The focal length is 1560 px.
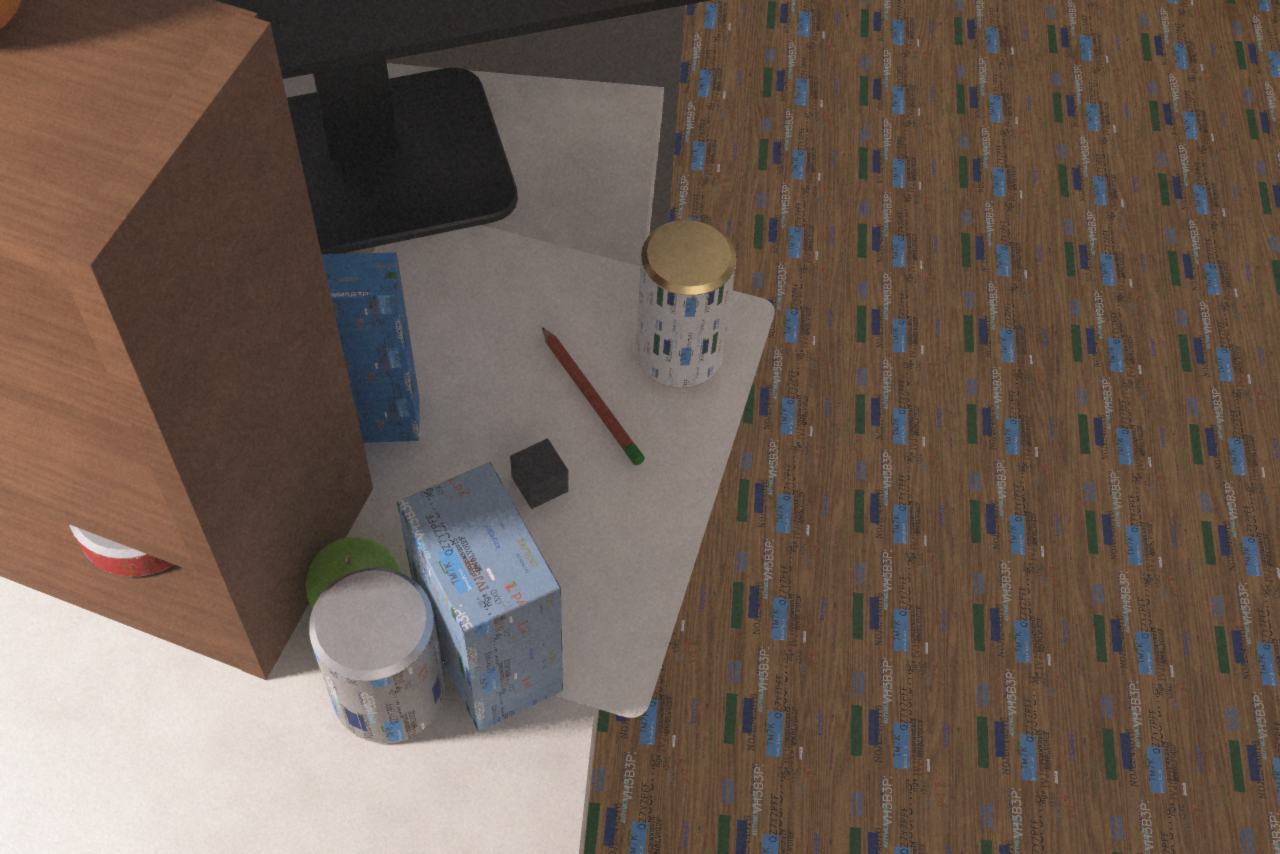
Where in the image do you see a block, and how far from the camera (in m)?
[539, 473], 1.082 m

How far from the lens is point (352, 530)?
108.7cm

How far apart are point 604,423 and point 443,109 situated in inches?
13.11

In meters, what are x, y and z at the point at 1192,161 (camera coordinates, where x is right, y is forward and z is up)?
(0.915, 2.579, 0.440)

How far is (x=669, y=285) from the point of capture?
106.1 cm

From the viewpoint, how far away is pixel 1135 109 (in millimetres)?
2639

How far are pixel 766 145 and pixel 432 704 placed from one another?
1734mm

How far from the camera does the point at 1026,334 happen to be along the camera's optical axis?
237.6cm

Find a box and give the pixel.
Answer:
[486, 594]

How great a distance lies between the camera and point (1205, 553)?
218.2 cm

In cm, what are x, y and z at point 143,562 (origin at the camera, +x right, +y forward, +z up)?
(-32.7, 102.4, -8.9)

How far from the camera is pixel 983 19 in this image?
9.004 ft

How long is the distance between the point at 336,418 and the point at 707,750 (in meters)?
1.131

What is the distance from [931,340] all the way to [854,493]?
0.304m

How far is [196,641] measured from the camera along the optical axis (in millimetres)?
1019

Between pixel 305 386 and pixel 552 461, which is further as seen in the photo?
pixel 552 461

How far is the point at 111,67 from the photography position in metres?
0.718

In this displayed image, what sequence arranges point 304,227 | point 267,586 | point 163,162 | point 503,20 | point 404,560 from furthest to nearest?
point 503,20, point 404,560, point 267,586, point 304,227, point 163,162

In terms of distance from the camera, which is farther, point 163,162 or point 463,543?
point 463,543
